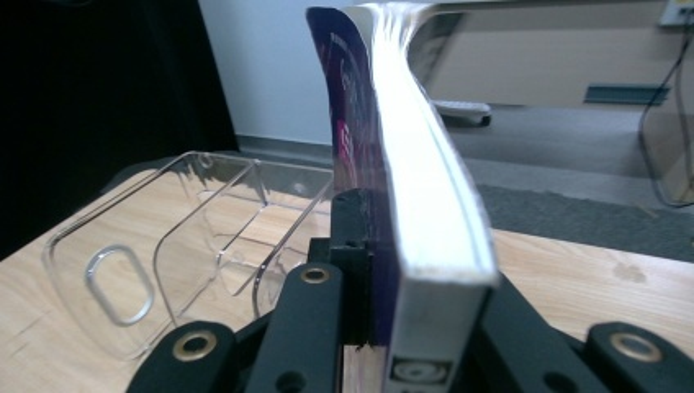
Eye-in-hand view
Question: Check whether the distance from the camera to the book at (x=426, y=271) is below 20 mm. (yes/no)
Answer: no

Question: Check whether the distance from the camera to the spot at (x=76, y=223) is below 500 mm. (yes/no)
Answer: yes

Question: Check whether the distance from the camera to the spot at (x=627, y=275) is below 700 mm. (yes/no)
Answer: yes

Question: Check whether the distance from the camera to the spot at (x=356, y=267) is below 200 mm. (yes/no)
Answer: yes

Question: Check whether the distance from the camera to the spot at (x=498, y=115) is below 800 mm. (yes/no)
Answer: no

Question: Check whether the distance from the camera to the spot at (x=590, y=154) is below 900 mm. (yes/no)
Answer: no

